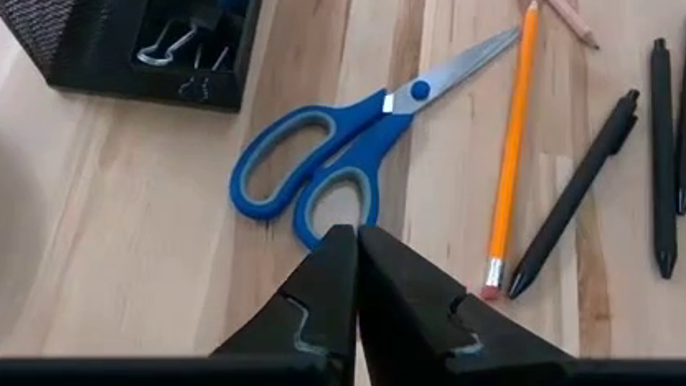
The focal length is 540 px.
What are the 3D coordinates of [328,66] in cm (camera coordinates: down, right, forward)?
(-7.1, -0.8, 29.5)

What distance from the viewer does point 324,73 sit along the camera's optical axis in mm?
293

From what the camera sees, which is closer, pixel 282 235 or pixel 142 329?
pixel 142 329

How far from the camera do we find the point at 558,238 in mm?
269

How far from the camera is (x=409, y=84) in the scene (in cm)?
29.1

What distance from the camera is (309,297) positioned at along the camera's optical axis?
72 mm

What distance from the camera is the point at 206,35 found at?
277 millimetres

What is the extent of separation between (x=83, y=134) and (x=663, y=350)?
0.300 m

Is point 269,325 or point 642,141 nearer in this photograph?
point 269,325

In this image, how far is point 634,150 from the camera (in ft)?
0.967

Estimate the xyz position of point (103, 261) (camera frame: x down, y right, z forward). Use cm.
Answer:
(3.2, -11.2, 24.6)

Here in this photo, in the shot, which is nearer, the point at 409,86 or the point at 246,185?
the point at 246,185

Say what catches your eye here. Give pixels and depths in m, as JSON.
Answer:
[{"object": "blue scissors", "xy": [366, 150], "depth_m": 0.273}]

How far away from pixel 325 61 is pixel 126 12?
10.8 cm

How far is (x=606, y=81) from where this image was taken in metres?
0.309

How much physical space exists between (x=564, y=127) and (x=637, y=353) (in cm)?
11.8

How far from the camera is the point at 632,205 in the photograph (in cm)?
28.3
